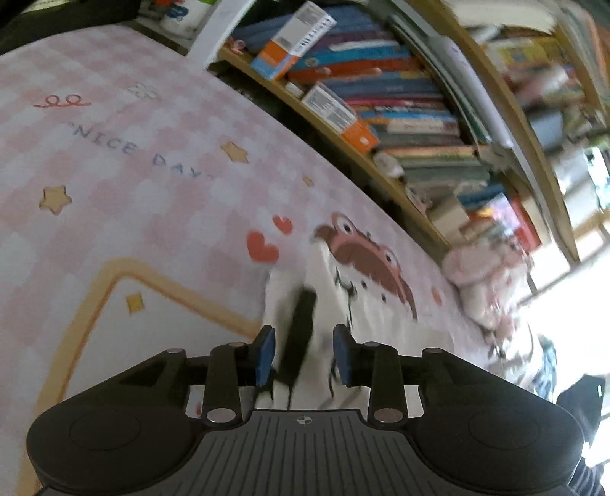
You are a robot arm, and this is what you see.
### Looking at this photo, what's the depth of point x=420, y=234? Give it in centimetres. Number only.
55.6

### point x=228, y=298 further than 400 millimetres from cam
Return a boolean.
false

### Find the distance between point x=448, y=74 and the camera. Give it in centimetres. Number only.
35.0

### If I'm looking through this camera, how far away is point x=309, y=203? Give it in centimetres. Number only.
33.2

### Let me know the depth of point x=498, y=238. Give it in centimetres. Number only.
55.7

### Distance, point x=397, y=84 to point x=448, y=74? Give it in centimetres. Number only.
9.9

